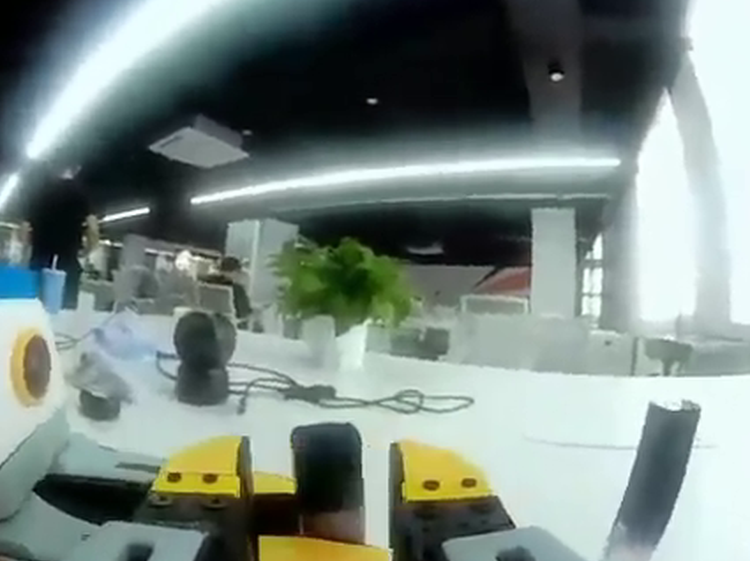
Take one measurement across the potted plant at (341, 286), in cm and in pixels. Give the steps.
Physical size: about 24.4 cm
Edge pixels: (302, 328), (374, 253)
Apparent size = sqrt((374 - 302)^2 + (328 - 253)^2) = 104 px
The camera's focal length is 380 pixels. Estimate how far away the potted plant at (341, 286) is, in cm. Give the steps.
Depth = focal length * physical size / apparent size = 380 * 24.4 / 104 = 89.2 cm
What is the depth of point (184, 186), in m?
4.735
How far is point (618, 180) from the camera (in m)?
3.481
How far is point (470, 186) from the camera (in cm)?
420.0
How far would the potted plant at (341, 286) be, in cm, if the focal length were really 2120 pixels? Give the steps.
Depth = focal length * physical size / apparent size = 2120 * 24.4 / 104 = 497.4 cm
